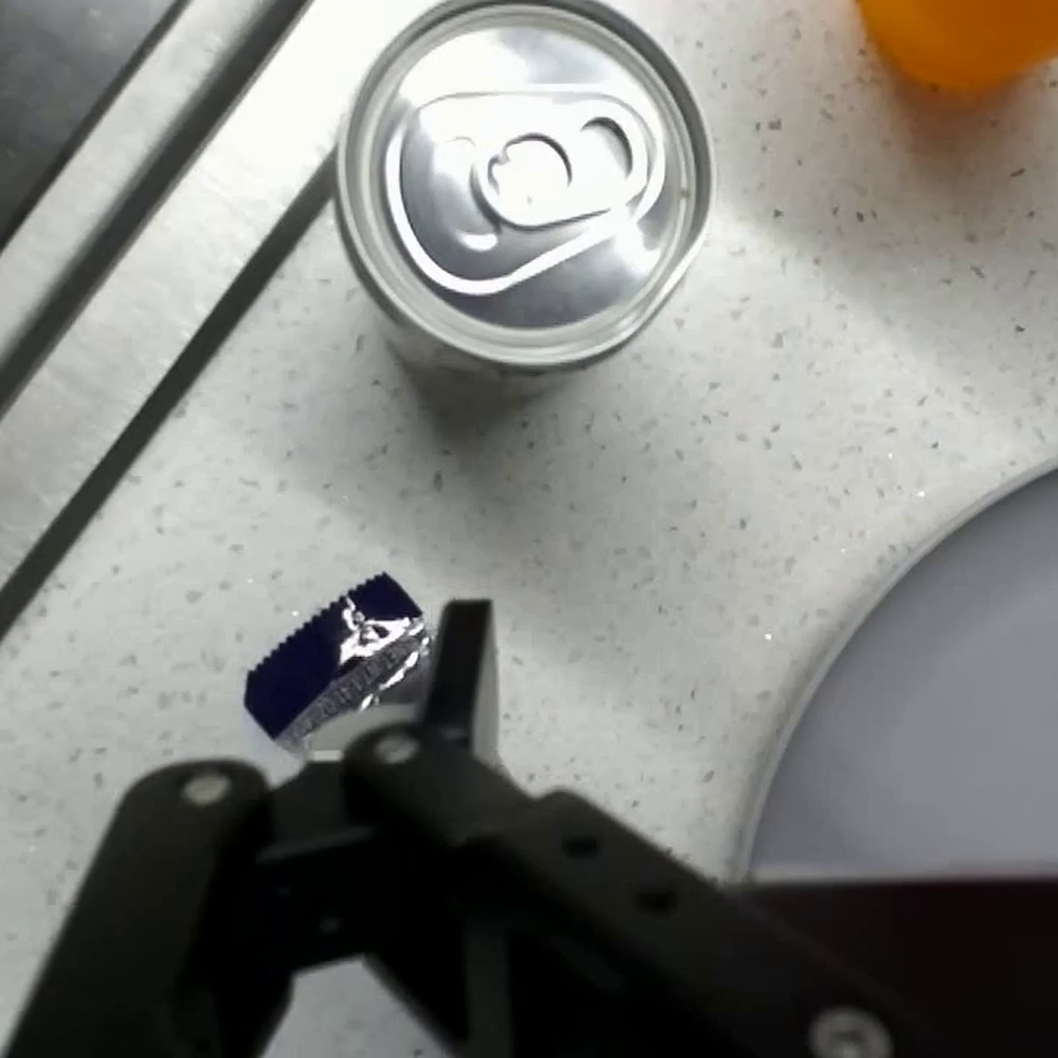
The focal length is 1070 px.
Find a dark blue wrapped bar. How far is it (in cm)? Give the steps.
Pixel: (337, 660)
Opposite edges: (254, 718), (419, 612)
Size in the image = √((419 − 254)² + (718 − 612)²) = 196 px
True size ≈ 4.5 cm
Depth = focal length × true size / size in the image = 1070 × 4.5 / 196 = 24.6 cm
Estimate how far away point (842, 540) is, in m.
0.273
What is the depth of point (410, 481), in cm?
25.7
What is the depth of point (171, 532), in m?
0.250
